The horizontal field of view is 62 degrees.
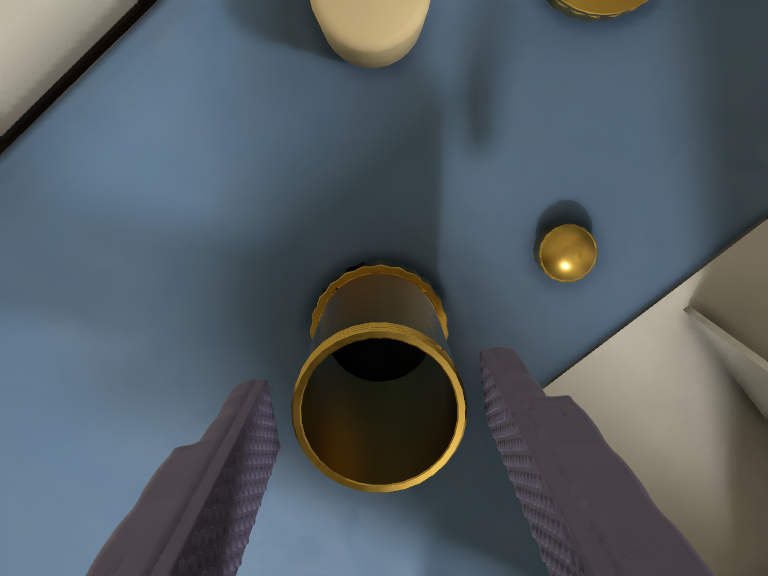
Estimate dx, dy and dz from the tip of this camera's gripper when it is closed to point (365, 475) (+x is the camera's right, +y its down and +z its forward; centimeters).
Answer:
(-0.4, 2.4, -0.2)

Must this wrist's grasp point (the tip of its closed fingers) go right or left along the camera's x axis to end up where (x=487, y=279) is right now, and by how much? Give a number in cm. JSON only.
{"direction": "right", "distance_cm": 4.8}

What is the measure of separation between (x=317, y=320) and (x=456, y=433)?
0.102 m

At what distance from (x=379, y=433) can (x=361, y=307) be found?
0.050 meters

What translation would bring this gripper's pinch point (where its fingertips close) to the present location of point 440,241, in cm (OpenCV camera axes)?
(2.7, -5.6, 7.8)

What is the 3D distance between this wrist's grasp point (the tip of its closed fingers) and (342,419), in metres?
0.036

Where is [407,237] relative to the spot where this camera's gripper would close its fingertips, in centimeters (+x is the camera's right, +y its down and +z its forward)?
(1.2, -5.8, 7.8)

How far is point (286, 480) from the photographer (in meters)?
0.307

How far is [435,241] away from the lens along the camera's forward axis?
0.283m

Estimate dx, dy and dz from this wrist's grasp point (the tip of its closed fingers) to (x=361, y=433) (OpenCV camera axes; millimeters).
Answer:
(-6, 17, 27)

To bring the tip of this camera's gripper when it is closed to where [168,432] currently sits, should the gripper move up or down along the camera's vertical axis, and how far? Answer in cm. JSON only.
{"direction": "down", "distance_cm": 3.2}

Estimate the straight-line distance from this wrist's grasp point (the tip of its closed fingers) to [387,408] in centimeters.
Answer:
5.3

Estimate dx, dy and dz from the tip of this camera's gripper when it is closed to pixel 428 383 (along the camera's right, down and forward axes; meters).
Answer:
(0.020, 0.003, 0.050)

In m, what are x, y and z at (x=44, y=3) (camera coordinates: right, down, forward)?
(-0.120, -0.101, 0.227)

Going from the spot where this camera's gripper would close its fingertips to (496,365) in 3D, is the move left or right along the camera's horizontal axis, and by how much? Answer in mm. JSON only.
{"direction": "right", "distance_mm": 34}

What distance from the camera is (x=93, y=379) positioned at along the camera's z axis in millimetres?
296

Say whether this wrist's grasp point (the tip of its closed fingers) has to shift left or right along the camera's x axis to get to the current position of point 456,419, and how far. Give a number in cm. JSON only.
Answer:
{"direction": "right", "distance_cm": 2.4}

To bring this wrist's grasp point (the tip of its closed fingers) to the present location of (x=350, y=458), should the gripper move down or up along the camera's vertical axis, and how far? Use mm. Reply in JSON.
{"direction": "down", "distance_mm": 21}

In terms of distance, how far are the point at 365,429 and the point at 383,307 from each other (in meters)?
0.051

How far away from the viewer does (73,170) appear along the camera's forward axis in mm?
276
